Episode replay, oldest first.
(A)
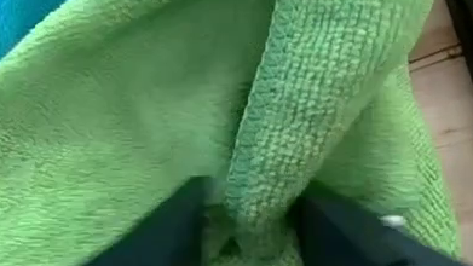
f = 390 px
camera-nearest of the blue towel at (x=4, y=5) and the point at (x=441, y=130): The blue towel at (x=4, y=5)
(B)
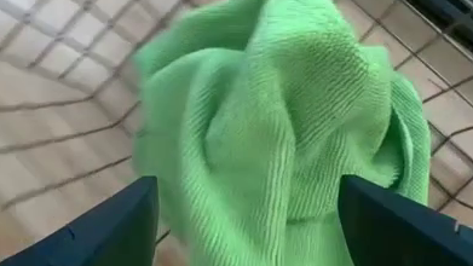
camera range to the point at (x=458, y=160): 0.26m
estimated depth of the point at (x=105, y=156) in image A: 0.11m
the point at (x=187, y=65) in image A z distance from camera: 0.11m
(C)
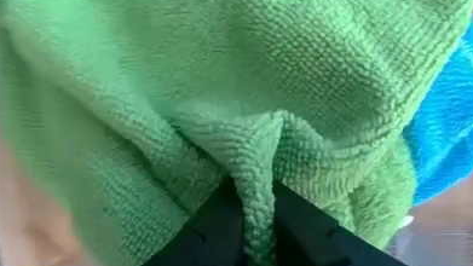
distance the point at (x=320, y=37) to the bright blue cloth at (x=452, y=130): 0.06m
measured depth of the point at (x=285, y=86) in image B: 0.16m
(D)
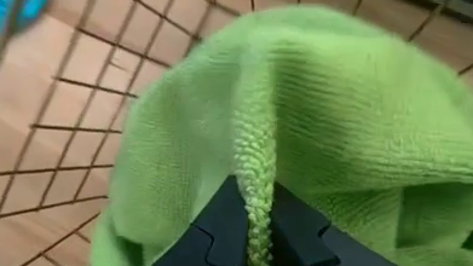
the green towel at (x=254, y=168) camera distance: 0.09m
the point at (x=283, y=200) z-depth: 0.09m
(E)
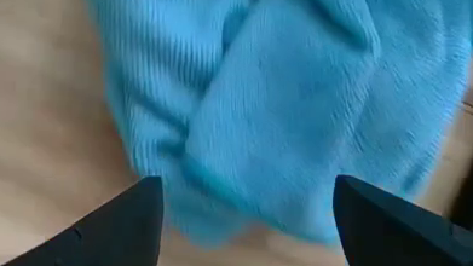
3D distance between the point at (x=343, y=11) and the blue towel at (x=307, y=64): 0.02m
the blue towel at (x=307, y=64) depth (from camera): 0.14m
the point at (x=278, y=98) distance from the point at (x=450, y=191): 0.13m
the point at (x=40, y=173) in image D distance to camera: 0.29m
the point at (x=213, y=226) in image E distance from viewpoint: 0.16m
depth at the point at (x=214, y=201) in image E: 0.15m
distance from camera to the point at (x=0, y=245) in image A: 0.11m
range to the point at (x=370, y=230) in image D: 0.13m
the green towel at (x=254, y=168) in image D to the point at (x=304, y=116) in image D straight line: 0.03m
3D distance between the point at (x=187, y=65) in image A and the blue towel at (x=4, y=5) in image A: 0.06m
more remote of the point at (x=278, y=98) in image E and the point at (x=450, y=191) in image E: The point at (x=450, y=191) in image E
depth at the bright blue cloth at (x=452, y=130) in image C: 0.13m
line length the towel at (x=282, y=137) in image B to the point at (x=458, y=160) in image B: 0.17m
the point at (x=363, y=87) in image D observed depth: 0.11m
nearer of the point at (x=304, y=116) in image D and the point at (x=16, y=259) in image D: The point at (x=304, y=116) in image D
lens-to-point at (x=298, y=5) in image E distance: 0.14m
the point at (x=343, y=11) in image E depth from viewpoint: 0.14m
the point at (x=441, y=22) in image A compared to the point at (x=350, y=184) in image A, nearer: The point at (x=350, y=184) in image A
